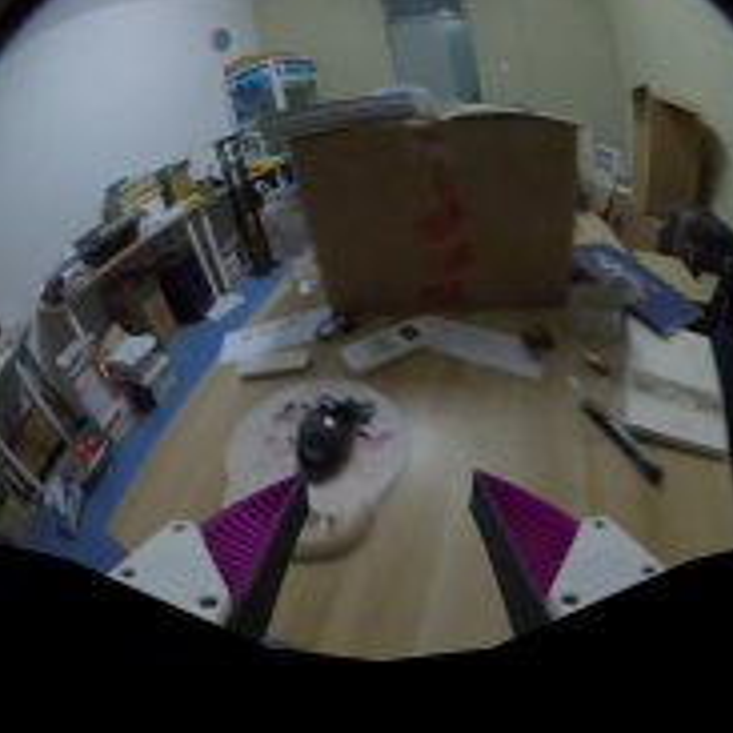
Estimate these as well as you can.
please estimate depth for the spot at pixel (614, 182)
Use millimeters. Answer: 1868 mm
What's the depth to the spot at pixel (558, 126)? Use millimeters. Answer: 335 mm
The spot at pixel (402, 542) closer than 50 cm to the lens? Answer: yes
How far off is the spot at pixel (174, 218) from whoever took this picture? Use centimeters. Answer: 189.9 cm
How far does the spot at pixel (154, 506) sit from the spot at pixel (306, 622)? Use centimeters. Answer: 26.0 cm
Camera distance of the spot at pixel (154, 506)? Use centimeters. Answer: 37.6 cm
